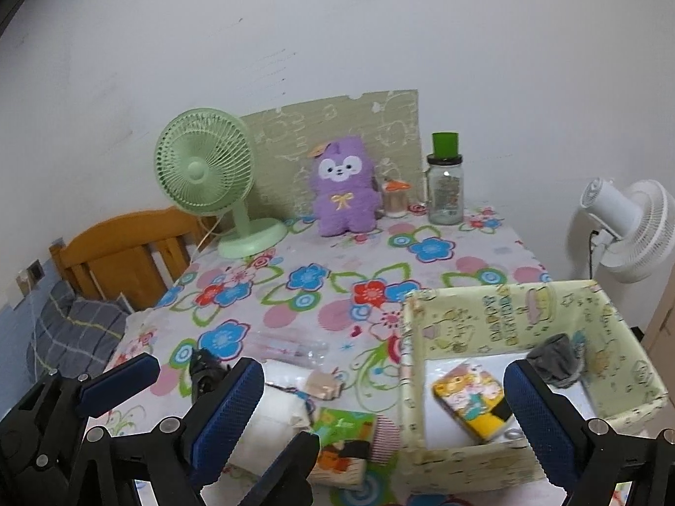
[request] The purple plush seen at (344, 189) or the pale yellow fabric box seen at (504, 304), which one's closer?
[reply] the pale yellow fabric box
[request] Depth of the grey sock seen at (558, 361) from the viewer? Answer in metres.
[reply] 0.233 m
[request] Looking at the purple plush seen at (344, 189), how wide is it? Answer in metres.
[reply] 0.126 m
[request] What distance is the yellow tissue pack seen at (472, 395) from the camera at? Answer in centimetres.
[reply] 23.9 cm
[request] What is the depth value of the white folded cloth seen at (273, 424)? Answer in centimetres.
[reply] 23.8 cm
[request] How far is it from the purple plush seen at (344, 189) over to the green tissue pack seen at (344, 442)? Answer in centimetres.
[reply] 47.8 cm
